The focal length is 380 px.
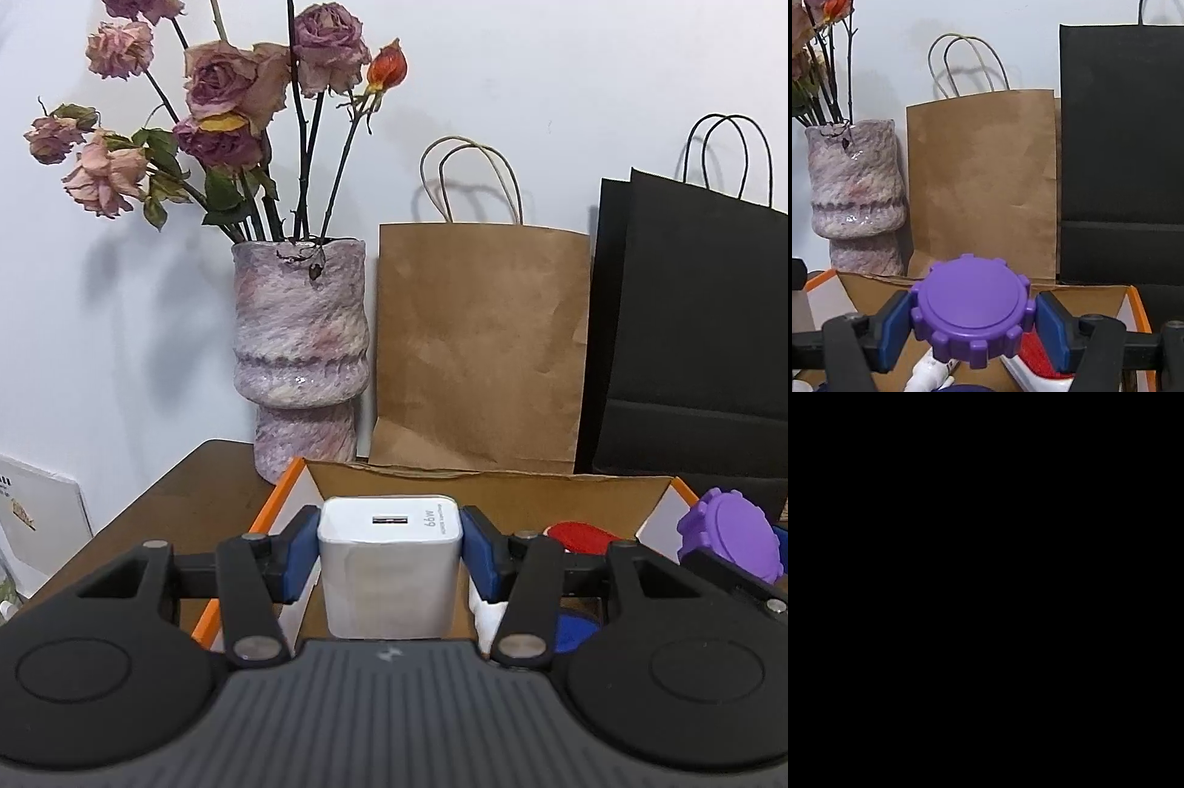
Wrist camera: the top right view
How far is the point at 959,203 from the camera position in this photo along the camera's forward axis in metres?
0.465

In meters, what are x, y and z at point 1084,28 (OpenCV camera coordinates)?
(0.098, -0.169, 0.354)

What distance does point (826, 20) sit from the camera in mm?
299

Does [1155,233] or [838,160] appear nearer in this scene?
[1155,233]

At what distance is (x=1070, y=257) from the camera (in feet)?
1.251

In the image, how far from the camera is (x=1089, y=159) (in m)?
0.367

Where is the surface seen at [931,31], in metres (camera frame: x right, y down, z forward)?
(-0.079, -0.236, 0.511)

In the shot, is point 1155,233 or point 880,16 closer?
point 1155,233

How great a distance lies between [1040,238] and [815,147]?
30.1 cm

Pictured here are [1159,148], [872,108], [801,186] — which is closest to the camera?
[1159,148]

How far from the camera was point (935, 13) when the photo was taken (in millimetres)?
504

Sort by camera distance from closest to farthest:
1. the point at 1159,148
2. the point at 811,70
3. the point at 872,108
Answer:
the point at 1159,148 → the point at 811,70 → the point at 872,108

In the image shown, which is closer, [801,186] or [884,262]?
[884,262]

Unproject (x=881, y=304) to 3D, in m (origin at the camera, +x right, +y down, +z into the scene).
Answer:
(-0.120, 0.122, 0.411)

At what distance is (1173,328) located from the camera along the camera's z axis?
85 millimetres

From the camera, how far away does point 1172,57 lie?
327 mm

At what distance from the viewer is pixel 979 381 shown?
12.47 inches

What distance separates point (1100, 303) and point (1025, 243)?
0.116 metres

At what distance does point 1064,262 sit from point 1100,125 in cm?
14.2

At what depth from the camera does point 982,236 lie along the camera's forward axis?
45.1 centimetres

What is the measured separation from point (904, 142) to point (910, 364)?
0.322 metres

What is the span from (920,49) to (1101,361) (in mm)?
524

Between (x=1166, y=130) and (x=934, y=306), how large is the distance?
298 millimetres
